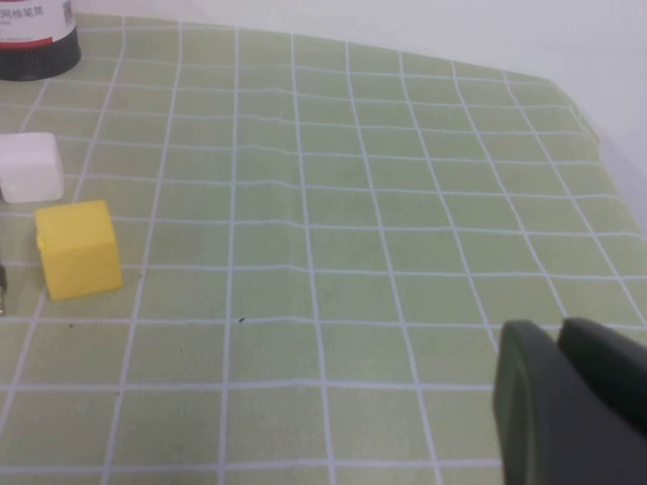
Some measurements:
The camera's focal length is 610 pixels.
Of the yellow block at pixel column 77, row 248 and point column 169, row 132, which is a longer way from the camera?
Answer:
point column 169, row 132
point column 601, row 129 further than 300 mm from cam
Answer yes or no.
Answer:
yes
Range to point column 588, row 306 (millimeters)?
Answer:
375
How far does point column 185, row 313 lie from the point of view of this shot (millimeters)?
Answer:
327
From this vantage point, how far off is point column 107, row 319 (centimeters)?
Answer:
31.8
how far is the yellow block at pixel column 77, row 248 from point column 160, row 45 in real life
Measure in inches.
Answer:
11.8
